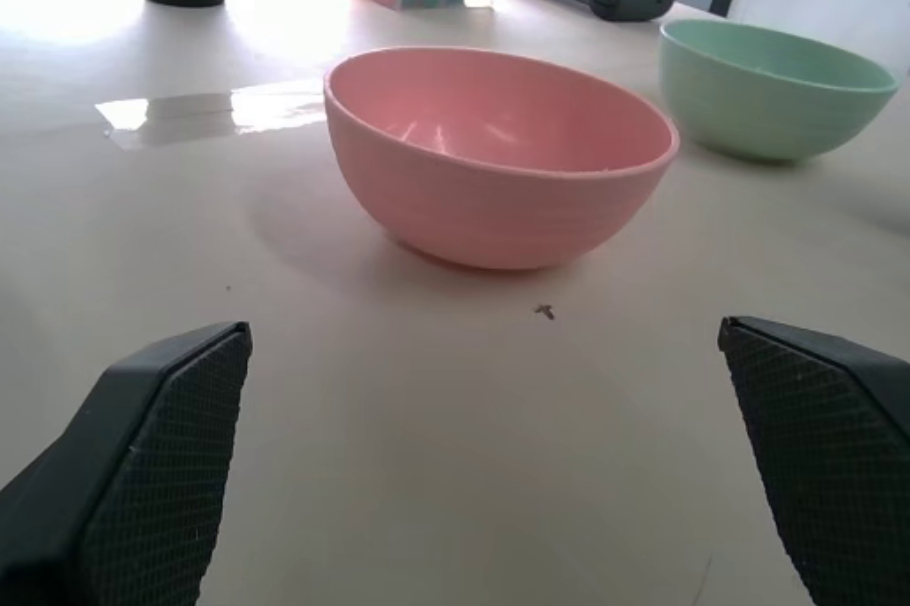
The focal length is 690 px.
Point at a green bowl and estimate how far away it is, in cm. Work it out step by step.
Pixel: (751, 92)
Edge pixels: (661, 69), (870, 121)
Span in pixels = sqrt((870 - 661)^2 + (121 - 69)^2) = 215 px
Physical span ≈ 11.0 cm
Distance = focal length * physical span / span in pixels = 690 * 11.0 / 215 = 35.3 cm
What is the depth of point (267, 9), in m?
0.53
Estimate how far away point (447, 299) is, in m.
0.24
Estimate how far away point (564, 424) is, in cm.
19.2
